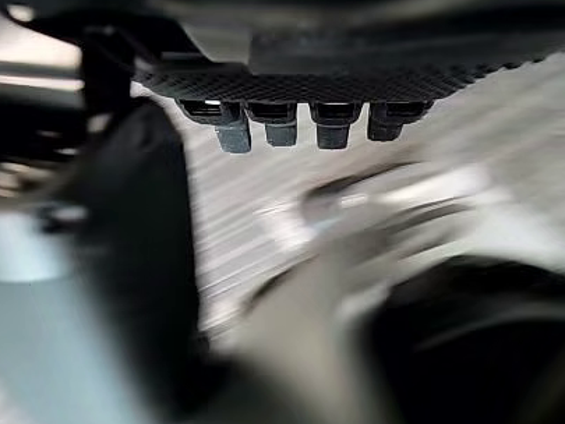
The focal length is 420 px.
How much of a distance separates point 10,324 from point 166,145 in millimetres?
36

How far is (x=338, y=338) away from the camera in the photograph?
0.11 m

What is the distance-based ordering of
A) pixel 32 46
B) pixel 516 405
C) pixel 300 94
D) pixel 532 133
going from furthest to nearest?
pixel 532 133 → pixel 516 405 → pixel 300 94 → pixel 32 46

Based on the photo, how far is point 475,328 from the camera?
0.363 feet

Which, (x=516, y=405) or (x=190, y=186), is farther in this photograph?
(x=516, y=405)

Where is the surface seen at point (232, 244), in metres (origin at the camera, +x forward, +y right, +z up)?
(0.639, -0.074, -0.050)

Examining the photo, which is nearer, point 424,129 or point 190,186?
point 190,186

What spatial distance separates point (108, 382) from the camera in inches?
3.05

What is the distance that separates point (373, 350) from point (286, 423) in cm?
3.3

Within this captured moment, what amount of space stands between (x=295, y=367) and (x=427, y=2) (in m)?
0.08

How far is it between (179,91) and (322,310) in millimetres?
79

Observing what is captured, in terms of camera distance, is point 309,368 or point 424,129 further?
point 424,129

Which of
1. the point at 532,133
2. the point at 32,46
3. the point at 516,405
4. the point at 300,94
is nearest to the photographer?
the point at 32,46

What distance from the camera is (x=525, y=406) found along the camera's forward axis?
10.9cm

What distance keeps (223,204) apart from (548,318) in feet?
1.79

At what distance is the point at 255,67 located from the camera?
0.06 metres

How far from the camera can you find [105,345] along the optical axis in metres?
0.07

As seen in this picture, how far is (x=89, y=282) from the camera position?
0.07m

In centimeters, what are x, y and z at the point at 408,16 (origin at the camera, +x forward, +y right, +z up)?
(5.2, 1.5, 2.4)

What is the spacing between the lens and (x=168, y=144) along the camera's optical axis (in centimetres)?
7.0

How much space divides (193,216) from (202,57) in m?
0.03

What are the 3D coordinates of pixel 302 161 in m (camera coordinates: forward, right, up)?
(0.606, 0.029, 0.073)

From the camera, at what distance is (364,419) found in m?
0.09
